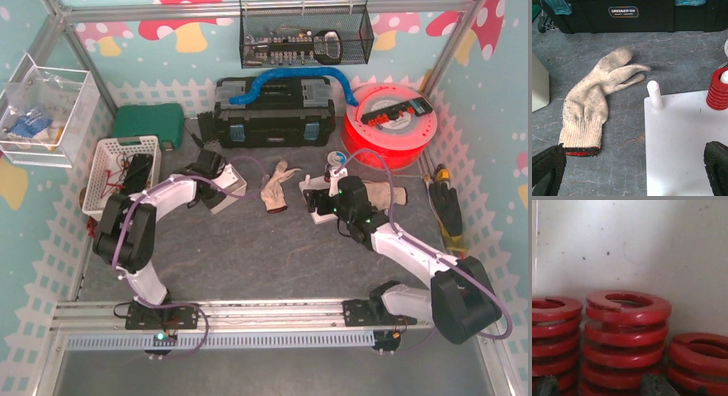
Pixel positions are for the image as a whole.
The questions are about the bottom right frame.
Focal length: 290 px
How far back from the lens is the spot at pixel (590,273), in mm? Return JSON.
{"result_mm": 125}
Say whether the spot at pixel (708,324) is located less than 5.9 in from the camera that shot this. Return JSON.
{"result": true}
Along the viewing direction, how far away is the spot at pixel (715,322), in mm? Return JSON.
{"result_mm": 117}
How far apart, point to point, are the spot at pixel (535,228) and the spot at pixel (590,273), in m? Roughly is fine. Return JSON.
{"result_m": 0.03}
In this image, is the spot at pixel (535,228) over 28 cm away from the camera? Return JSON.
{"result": false}
